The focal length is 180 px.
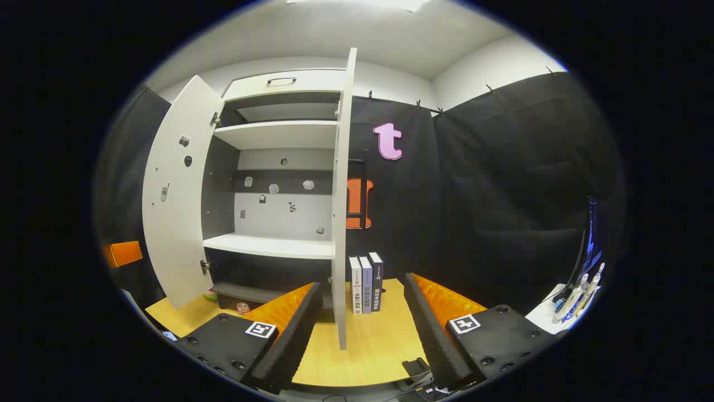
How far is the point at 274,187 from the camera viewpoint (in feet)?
2.590

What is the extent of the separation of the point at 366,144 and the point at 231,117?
83.5 centimetres

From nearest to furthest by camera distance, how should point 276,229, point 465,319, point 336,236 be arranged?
point 465,319, point 336,236, point 276,229

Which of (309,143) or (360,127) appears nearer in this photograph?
(309,143)

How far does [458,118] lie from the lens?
1032 mm

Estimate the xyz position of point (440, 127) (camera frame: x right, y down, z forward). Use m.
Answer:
(0.667, -0.704, 1.183)

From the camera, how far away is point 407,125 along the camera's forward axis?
117.3 cm

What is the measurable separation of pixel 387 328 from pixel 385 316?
0.308 ft

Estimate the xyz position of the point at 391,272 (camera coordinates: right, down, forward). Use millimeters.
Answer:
(233, 514, 1108)

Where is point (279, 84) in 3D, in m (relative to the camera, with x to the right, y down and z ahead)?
(-0.313, -0.556, 0.506)

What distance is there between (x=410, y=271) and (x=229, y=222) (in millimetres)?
1150

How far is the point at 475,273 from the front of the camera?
850 mm

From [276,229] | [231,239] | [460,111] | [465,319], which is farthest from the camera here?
[460,111]

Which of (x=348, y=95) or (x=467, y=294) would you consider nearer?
(x=348, y=95)

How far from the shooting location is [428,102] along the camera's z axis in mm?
1532

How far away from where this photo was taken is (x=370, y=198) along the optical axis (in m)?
1.100

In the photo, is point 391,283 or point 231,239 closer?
point 231,239

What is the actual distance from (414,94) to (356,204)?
5.072 ft

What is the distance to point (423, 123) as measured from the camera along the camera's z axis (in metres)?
1.193

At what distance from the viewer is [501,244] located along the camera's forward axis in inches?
29.08

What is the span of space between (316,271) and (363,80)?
1.890 meters

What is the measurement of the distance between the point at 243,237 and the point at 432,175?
3.974 ft

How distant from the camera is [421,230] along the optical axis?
1133 mm
